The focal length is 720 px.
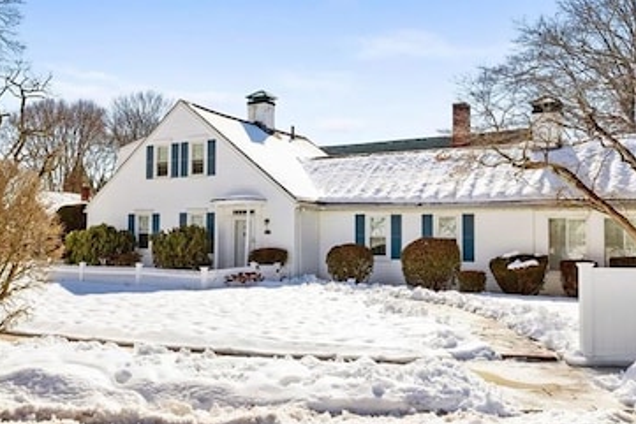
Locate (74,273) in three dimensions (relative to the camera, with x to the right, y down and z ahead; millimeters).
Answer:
(-7948, 2024, 22803)

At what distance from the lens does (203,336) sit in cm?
1086

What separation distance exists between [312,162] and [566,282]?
11.5m

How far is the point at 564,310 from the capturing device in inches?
634

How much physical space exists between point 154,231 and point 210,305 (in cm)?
1130

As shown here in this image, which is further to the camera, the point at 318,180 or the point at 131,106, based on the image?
the point at 131,106

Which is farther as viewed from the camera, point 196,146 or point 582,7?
point 196,146

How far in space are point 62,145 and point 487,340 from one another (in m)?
36.6

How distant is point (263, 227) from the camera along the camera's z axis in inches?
959

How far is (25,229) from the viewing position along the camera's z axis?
8587mm

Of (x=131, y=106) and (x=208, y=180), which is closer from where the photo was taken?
(x=208, y=180)

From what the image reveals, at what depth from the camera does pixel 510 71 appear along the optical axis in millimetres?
14542

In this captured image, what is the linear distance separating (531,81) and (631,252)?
28.0ft

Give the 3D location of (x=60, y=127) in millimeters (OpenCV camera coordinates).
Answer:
(-16475, -5405, 44378)

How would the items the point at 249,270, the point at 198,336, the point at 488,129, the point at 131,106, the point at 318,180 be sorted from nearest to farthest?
the point at 198,336 → the point at 488,129 → the point at 249,270 → the point at 318,180 → the point at 131,106

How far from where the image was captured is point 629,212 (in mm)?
20646

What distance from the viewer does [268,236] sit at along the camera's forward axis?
24.2 meters

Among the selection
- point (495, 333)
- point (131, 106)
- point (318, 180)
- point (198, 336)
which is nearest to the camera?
point (198, 336)

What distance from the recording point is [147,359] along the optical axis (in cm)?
819

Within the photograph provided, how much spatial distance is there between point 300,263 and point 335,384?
16542 millimetres

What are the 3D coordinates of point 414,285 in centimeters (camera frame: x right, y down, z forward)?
(286, 222, 2206)

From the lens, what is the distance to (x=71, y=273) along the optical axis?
22822mm

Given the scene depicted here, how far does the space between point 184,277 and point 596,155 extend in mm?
12985
